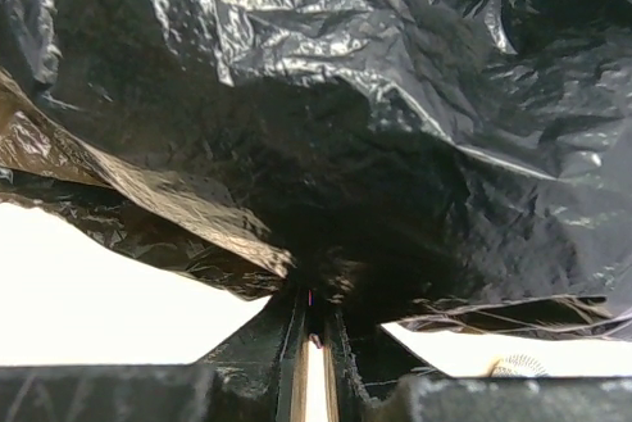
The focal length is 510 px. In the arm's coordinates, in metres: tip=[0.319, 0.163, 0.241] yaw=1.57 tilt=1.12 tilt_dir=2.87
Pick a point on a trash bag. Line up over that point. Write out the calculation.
Trash bag: pixel (430, 116)
Where the gripper would land: (314, 281)
Gap right in the image ≈ -0.014 m, after correcting for the viewing angle (in raw pixels, the point is right of the landing spot)
Gap up in the image ≈ 0.025 m
Image right, in the arm's axes = (cos(yaw), sin(yaw)) = (cos(1.57), sin(1.57)) = (0.001, 1.000)
Image up, in the arm's axes = (-sin(yaw), cos(yaw)) = (-1.000, 0.001)
Move = gap right · image right + gap up · image up = -0.014 · (0.001, 1.000) + 0.025 · (-1.000, 0.001) = (-0.025, -0.014) m
New position = tip + move = (0.319, 0.163) + (-0.025, -0.014) = (0.294, 0.149) m
Length of the move = √((-0.025)² + (-0.014)²) = 0.029 m
Already lined up (within 0.02 m)? 0.029 ≥ 0.02, so no
